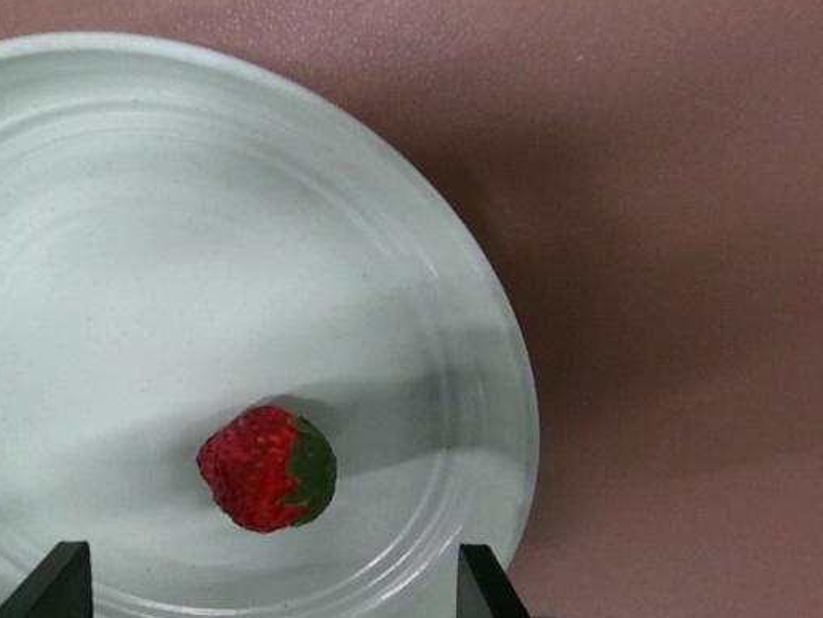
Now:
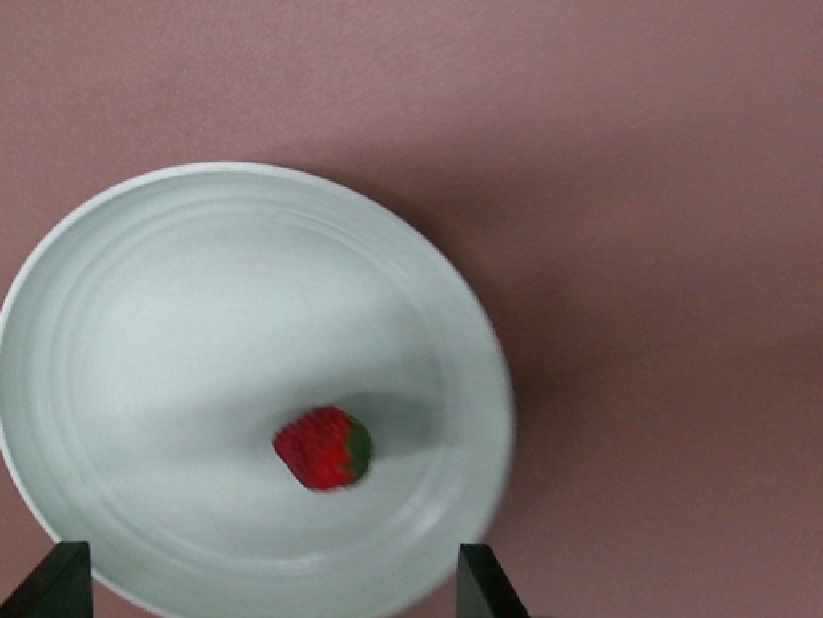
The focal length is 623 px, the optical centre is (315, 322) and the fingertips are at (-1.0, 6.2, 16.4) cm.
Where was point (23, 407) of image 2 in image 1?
out of view
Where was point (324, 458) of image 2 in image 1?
[258, 487]
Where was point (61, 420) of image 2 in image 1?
out of view
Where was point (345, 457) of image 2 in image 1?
[288, 483]
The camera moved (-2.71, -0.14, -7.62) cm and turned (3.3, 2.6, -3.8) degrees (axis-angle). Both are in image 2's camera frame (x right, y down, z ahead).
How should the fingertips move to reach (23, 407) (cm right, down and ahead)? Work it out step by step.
Match in image 1: out of view, so can't triangulate
Depth ~ 24.5 cm
Right of the camera = (x - centre x) * depth / focal length = (23 - 315) * 24.5 / 623 = -11.5 cm
Down from the camera = (y - centre y) * depth / focal length = (407 - 322) * 24.5 / 623 = 3.3 cm
From the fingertips = (right, down, depth) - fingertips = (-11.5, 3.3, 24.5) - (-1.0, 6.2, 16.4) = (-10.5, -2.9, 8.1) cm
Between the fingers? no
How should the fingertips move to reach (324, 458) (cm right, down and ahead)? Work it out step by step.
Match in image 1: (258, 487)
Lens distortion: small
Without the rotation = (258, 487) rotated by (-3.3, -2.6, 3.8) degrees = (216, 522)
Disparity in x = 216 - 324 = -108 px
Pixels from centre = 216 - 315 = -99 px
Depth = (focal length * move right - pixels from centre * move ahead) / disparity = (623 * (-2.71) - (-99) * (-7.62)) / (-108) = (-1688.33 - 754.38) / (-108) = -2442.71 / (-108) = 22.6 cm
Right of the camera = (x - centre x) * depth / focal length = (324 - 315) * 22.6 / 623 = 0.3 cm
Down from the camera = (y - centre y) * depth / focal length = (458 - 322) * 22.6 / 623 = 4.9 cm
From the fingertips = (right, down, depth) - fingertips = (0.3, 4.9, 22.6) - (-1.0, 6.2, 16.4) = (1.3, -1.3, 6.2) cm
Between the fingers? no
